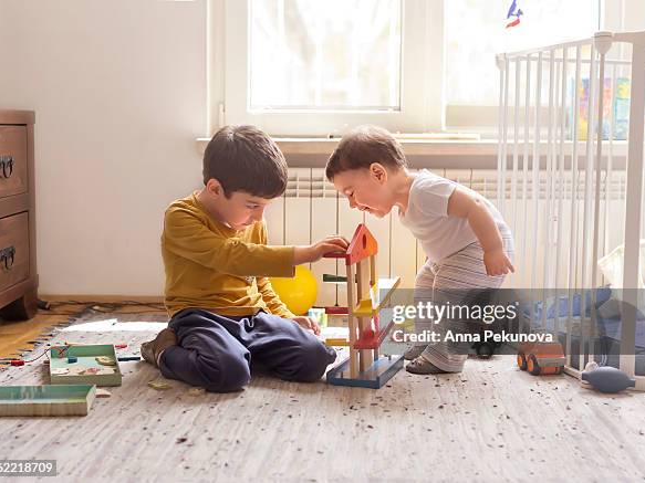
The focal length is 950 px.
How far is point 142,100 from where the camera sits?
2959mm

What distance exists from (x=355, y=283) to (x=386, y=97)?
1.15m

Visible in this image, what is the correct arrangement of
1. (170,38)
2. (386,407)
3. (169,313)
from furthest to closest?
1. (170,38)
2. (169,313)
3. (386,407)

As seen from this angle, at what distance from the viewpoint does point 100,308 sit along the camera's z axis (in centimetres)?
290

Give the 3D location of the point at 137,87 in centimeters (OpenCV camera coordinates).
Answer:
(-58, -48, 295)

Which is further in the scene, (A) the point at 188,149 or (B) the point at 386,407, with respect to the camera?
(A) the point at 188,149

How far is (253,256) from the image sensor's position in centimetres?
201

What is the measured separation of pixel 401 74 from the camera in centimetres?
302

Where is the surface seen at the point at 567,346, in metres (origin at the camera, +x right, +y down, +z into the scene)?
(0.55, 0.23, 2.12)

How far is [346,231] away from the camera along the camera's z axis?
2969 mm

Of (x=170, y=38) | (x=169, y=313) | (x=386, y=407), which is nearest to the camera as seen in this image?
(x=386, y=407)

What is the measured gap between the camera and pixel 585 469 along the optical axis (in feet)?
4.90

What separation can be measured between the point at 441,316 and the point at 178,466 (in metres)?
0.86

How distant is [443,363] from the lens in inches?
82.8

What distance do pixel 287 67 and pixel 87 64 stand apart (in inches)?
24.7

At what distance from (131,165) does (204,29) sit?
483 millimetres

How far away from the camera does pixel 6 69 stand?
9.70 ft

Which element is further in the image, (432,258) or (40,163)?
(40,163)

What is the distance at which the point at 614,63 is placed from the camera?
2.24 m

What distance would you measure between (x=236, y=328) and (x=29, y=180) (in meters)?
1.11

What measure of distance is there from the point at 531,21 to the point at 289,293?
3.89 feet

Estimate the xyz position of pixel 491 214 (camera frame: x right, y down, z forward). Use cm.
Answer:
(37, -6, 209)

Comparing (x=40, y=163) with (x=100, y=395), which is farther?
(x=40, y=163)
